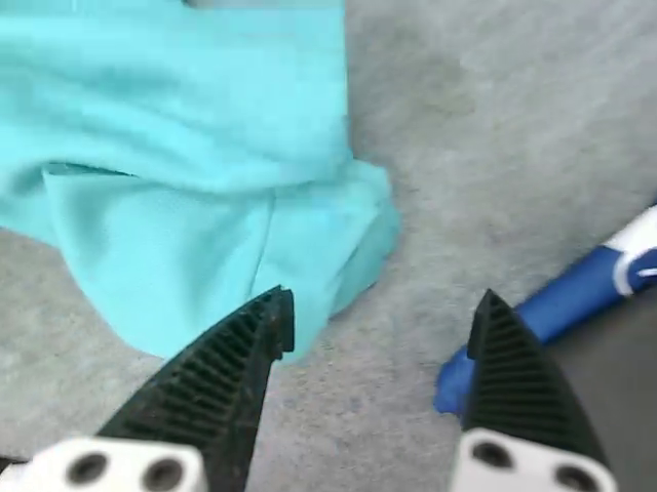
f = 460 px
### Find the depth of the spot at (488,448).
0.076 meters

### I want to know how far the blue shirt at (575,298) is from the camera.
0.186 meters

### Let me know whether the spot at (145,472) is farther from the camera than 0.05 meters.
yes

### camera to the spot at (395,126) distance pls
0.175 meters

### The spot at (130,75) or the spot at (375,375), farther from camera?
the spot at (375,375)

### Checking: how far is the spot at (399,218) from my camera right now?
0.192 meters

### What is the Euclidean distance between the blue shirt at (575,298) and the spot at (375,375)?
0.097 meters

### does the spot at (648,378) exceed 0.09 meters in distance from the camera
yes

